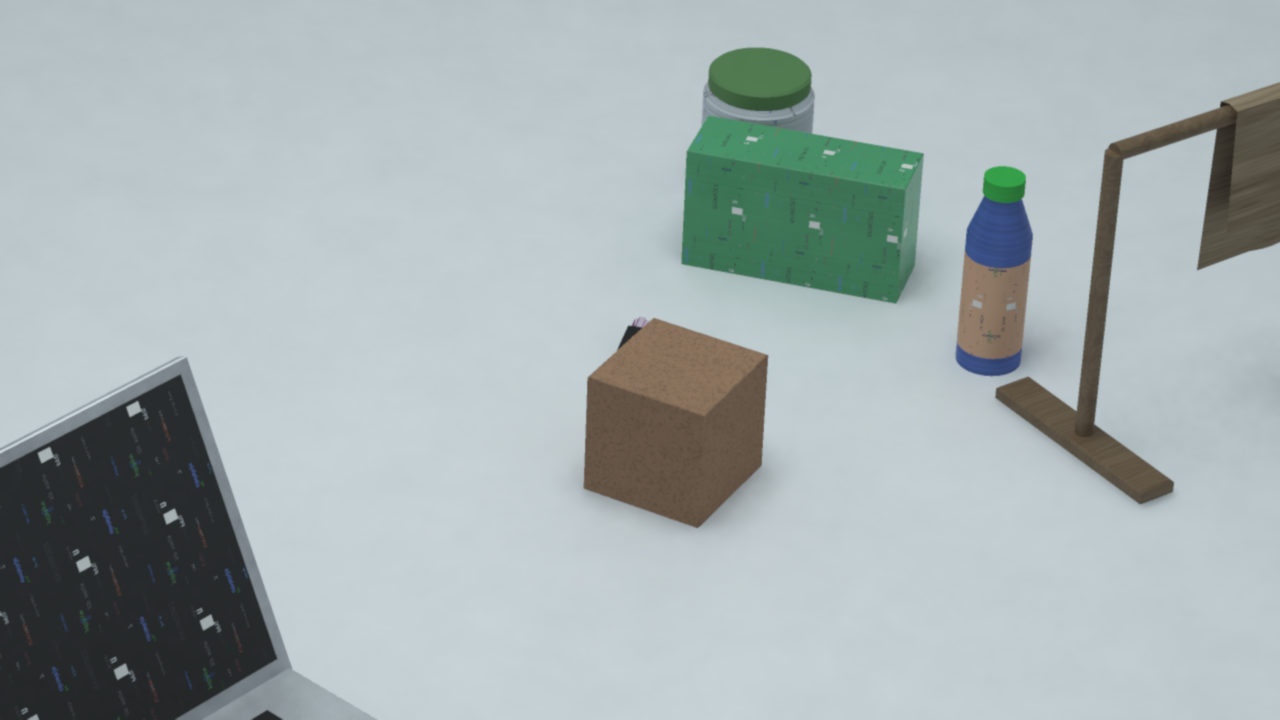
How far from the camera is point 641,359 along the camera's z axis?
2.895 metres

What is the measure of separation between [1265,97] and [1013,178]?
19.2cm

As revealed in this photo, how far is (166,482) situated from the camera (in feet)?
8.699

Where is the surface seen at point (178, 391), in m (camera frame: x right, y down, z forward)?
(-0.289, 0.020, 2.659)

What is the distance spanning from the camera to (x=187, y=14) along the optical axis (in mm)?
3497

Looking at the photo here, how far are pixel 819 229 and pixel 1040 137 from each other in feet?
1.025

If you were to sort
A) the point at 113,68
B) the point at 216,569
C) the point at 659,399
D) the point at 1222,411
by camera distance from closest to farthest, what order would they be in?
the point at 216,569 → the point at 659,399 → the point at 1222,411 → the point at 113,68

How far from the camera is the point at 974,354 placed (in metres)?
3.061

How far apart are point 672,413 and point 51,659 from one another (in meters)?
0.486

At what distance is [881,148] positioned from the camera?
123.81 inches

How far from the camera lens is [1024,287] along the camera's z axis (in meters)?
3.039

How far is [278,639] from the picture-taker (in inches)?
106.74

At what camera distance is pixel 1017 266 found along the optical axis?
3022 millimetres

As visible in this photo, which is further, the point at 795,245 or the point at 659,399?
the point at 795,245

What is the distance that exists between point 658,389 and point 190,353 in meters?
0.387

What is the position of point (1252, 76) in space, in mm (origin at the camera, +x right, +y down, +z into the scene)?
(501, -232, 3472)

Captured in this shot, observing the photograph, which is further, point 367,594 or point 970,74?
point 970,74

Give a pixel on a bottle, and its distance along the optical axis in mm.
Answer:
[995, 277], 3023 mm
